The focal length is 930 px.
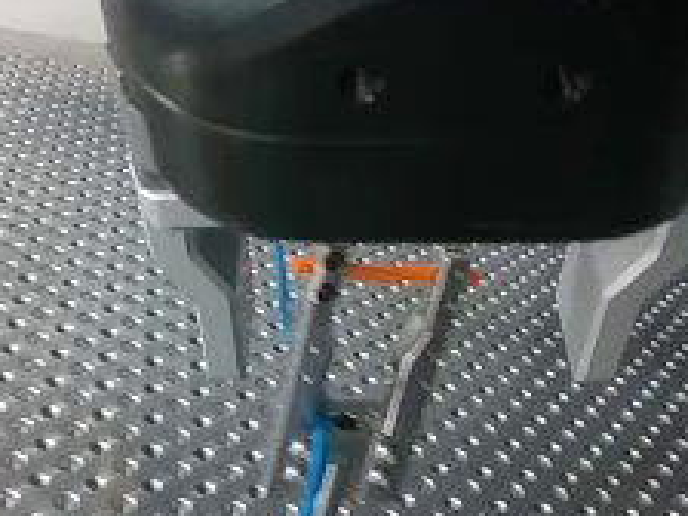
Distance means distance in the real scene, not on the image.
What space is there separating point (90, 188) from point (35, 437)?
0.741 feet

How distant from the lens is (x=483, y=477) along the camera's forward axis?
1.281 feet

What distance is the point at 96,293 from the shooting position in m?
0.452

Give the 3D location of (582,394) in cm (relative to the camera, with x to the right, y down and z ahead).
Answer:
(12.0, 6.9, 46.6)

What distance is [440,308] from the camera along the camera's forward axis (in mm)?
188

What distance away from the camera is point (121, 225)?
51.6 cm

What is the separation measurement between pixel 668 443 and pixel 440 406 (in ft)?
0.372

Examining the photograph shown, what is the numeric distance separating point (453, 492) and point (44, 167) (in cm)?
32.5

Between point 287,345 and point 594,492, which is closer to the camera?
point 594,492

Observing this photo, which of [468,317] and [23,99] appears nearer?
[468,317]

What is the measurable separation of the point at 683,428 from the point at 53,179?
37.2 centimetres

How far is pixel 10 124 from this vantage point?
0.603m

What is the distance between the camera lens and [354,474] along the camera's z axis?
0.204 m

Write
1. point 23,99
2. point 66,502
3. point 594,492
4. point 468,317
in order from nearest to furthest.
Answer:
point 66,502
point 594,492
point 468,317
point 23,99

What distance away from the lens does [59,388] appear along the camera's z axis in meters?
0.381

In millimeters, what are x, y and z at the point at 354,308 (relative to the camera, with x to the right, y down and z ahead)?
(6, 27, 492)

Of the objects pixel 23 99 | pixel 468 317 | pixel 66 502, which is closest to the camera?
pixel 66 502

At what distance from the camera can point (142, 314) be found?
0.442 metres

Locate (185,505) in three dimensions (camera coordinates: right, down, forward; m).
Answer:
(-0.059, 0.092, 0.342)

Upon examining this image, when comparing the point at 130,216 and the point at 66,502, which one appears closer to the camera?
the point at 66,502

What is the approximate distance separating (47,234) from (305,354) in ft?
1.106

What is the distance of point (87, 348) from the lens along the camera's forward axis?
0.411 meters

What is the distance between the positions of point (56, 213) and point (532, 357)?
269 mm
